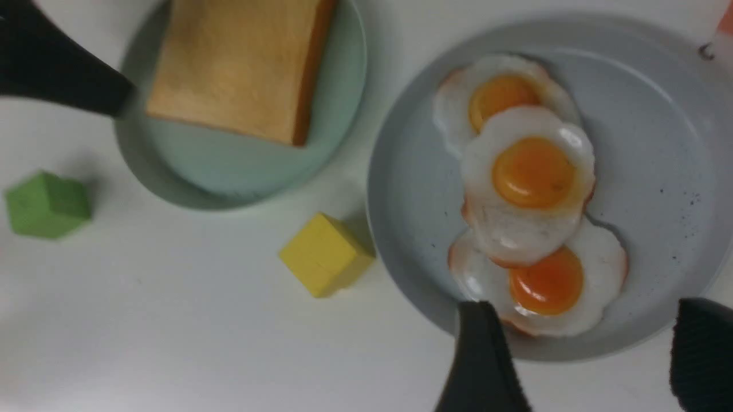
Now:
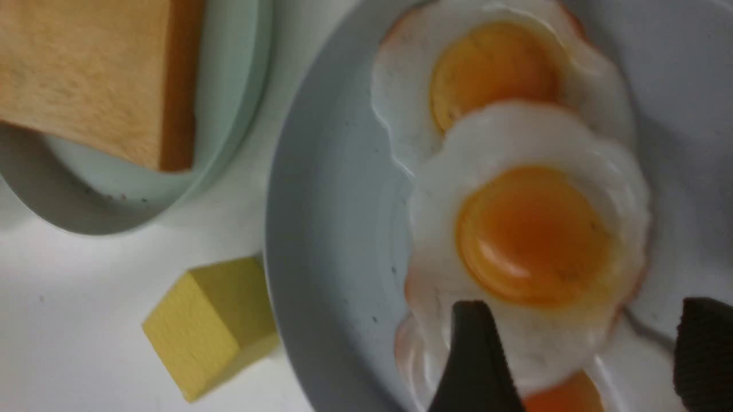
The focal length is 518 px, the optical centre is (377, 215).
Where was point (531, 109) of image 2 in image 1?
[528, 109]
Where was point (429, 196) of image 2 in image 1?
[474, 158]
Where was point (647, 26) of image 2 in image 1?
[580, 74]
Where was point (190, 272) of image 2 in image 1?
[320, 213]
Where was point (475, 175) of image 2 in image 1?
[501, 143]
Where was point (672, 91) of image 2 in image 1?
[596, 103]
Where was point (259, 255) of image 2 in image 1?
[349, 217]
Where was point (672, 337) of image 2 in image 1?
[613, 224]
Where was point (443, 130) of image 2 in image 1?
[477, 127]
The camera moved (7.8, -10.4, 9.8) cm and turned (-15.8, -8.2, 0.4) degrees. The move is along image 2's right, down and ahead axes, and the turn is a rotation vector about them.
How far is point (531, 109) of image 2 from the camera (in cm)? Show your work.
In image 1: (528, 109)
Lens distortion: small
With the camera's turn undone = (528, 109) rotated by (15.8, 8.2, -0.4) degrees = (633, -67)
Shift in y = -67 - 109 = -176 px
Pixels from centre = -67 - 215 = -282 px
Depth = (focal length · move down - pixels from centre · move ahead) / shift = (518 · (-10.4) - (-282) · 9.8) / (-176) = (-5387.2 - (-2763.6)) / (-176) = -2623.6 / (-176) = 14.9 cm
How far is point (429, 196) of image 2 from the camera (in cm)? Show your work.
In image 1: (474, 158)
Lens distortion: small
With the camera's turn undone = (474, 158) rotated by (15.8, 8.2, -0.4) degrees = (563, -2)
Shift in y = -2 - 196 = -198 px
Pixels from centre = -2 - 215 = -217 px
Depth = (focal length · move down - pixels from centre · move ahead) / shift = (518 · (-10.4) - (-217) · 9.8) / (-198) = (-5387.2 - (-2126.6)) / (-198) = -3260.6 / (-198) = 16.5 cm
